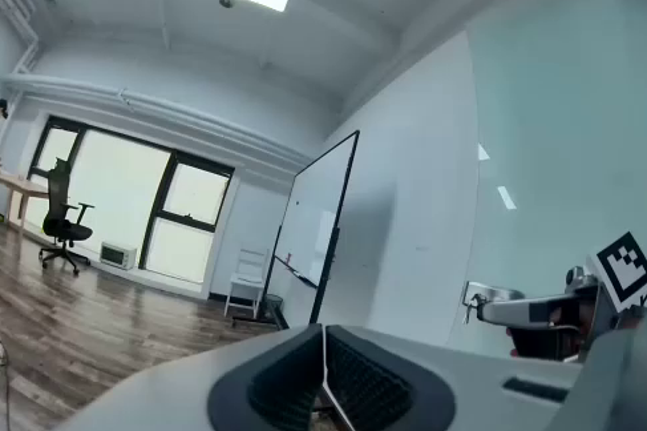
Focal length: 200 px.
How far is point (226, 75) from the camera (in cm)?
221.3
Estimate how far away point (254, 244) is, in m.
2.59
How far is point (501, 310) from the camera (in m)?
0.17
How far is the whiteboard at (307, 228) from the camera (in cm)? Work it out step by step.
Physical size ≈ 91.8 cm
Endpoints: (296, 273), (328, 152)
Size in pixels = sqrt((328 - 296)^2 + (273 - 152)^2) = 125 px
Depth = focal length * physical size / size in pixels = 200 * 91.8 / 125 = 146.9 cm
